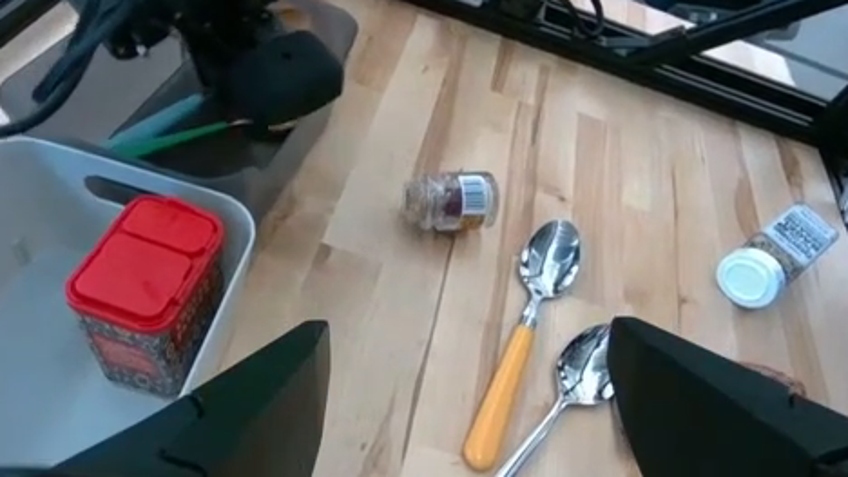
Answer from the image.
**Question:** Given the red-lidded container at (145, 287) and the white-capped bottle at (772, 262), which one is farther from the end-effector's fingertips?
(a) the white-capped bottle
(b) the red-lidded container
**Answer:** a

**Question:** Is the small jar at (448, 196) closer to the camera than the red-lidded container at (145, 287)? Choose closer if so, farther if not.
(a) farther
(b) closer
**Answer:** a

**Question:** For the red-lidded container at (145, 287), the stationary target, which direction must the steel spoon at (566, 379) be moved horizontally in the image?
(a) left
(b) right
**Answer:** a

